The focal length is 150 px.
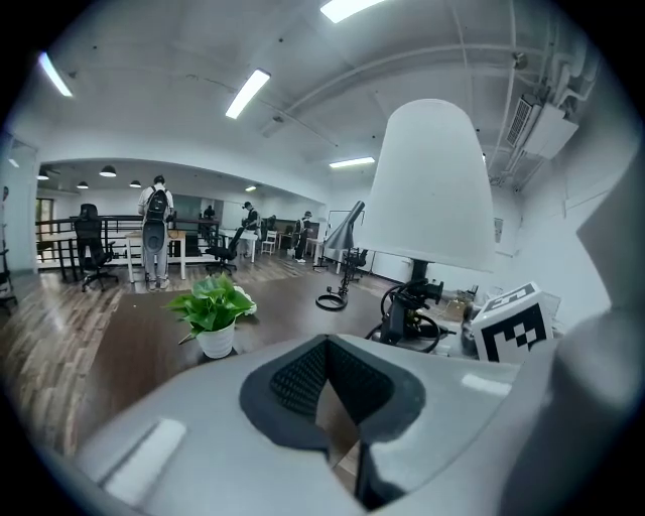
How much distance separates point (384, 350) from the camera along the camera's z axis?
0.260 feet

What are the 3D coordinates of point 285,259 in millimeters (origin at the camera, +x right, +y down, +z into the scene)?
(-1136, -42, 4429)

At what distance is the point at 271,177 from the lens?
11.574 ft

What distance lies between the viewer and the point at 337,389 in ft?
0.288

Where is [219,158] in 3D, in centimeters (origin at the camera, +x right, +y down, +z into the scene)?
(-232.2, -227.3, 259.5)

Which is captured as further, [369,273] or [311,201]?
[311,201]

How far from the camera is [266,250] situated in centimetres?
480.2

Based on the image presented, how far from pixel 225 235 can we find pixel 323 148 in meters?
3.145

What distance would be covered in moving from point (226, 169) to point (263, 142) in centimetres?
115.3

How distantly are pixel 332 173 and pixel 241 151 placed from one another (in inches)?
112.27

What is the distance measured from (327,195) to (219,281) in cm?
502.3

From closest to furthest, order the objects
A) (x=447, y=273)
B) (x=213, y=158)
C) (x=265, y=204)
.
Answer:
(x=213, y=158), (x=447, y=273), (x=265, y=204)

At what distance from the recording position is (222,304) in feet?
0.883

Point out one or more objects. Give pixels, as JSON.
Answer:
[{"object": "lamp", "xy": [428, 185]}]

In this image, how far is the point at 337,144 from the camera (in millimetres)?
3110

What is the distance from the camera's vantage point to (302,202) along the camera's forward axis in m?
4.907

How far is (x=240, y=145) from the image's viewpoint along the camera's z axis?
9.027 feet

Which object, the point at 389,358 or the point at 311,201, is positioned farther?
the point at 311,201
